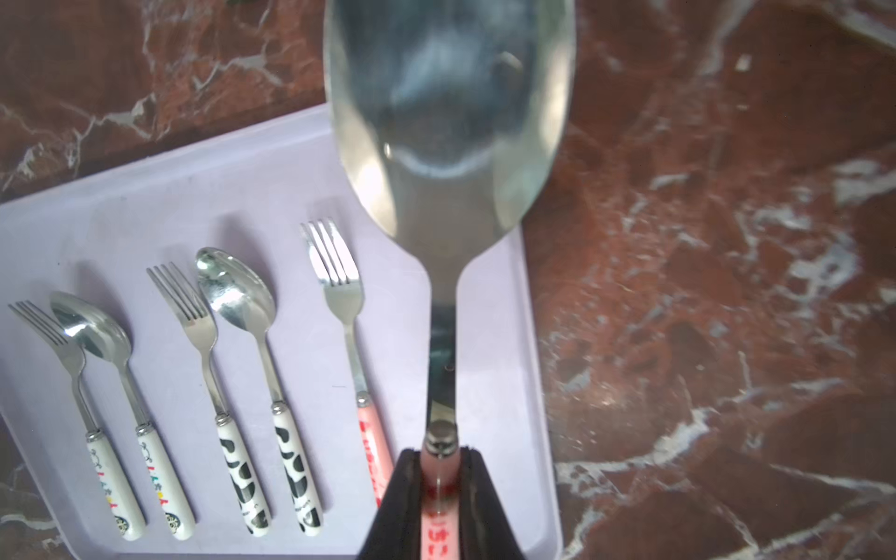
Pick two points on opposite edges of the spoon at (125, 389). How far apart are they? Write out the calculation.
Real size ≈ 17.0 cm
Endpoints: (75, 296), (194, 517)
Size in the image = sqrt((194 - 75)^2 + (517 - 296)^2) = 251 px
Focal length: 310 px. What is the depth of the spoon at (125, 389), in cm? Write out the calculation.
Depth = focal length * real size / size in the image = 310 * 17.0 / 251 = 21.0 cm
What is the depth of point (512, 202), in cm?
10.7
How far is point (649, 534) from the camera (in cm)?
18.4
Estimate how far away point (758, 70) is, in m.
0.131
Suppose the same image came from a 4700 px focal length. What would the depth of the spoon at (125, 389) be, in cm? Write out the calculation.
Depth = focal length * real size / size in the image = 4700 * 17.0 / 251 = 318.3 cm
